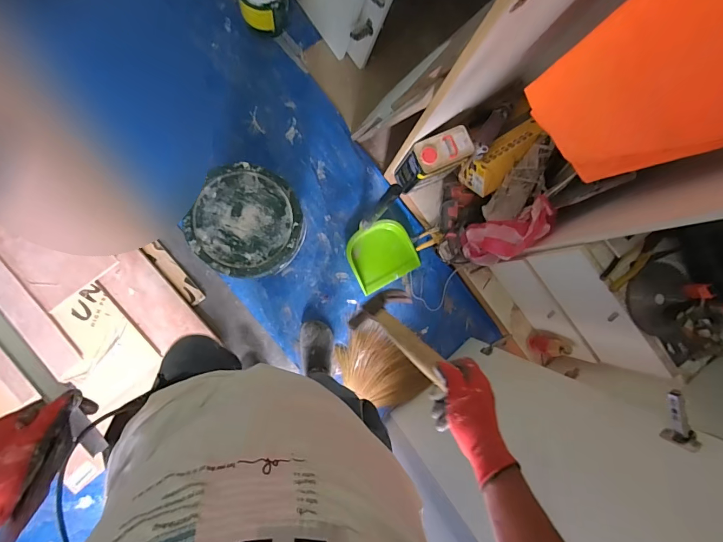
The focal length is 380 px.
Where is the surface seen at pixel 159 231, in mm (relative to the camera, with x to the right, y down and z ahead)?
(-692, -136, 1293)

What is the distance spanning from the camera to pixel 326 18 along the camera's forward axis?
1.340m

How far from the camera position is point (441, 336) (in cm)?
140.1

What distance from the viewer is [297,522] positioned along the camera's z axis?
241mm

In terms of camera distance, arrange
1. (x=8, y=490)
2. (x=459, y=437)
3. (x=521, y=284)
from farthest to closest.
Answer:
1. (x=521, y=284)
2. (x=459, y=437)
3. (x=8, y=490)

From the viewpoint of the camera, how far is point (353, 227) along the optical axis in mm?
1379

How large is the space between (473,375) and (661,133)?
601 millimetres

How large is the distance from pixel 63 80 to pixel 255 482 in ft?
4.686

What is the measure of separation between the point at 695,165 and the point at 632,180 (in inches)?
5.56

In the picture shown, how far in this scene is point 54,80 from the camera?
45.12 inches

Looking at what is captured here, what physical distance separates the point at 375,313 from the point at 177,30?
4.050ft

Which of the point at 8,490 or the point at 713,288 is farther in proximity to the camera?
the point at 713,288

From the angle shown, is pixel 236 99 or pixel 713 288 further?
pixel 236 99

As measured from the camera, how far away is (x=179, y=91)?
1.289 metres

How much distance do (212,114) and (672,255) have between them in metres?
1.428

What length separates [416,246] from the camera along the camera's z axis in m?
1.350

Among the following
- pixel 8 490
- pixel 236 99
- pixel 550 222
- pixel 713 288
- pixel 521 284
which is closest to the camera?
pixel 8 490

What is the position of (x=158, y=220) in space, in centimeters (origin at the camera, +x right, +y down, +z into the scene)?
(-70.0, -17.2, 129.8)

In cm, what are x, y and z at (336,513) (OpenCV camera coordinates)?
(-1.7, 16.6, 25.7)

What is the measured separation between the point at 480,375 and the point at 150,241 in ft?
3.890

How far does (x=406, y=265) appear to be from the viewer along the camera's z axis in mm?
1376

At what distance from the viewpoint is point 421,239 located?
134.7 centimetres

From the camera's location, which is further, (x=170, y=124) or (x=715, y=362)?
(x=170, y=124)
